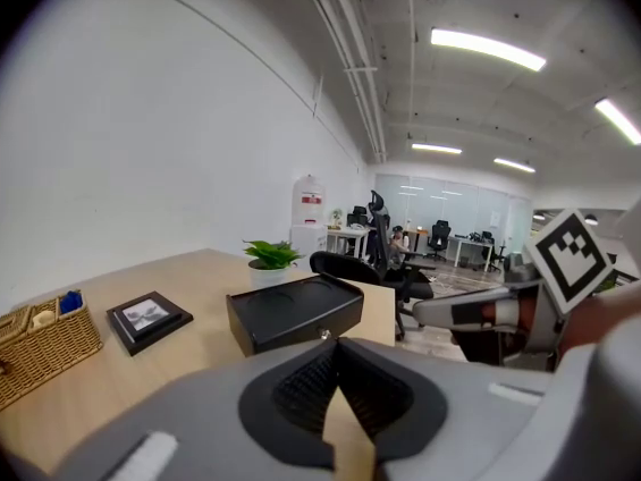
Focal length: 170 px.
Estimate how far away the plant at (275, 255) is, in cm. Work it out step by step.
True span ≈ 12.5 cm
Endpoints: (247, 255), (298, 255)
Span in pixels = 298 − 247 = 51 px
Depth = focal length × true span ÷ span in pixels = 170 × 12.5 ÷ 51 = 41.7 cm
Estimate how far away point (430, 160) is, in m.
3.956
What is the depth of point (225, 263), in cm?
65.2
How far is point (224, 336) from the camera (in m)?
0.278
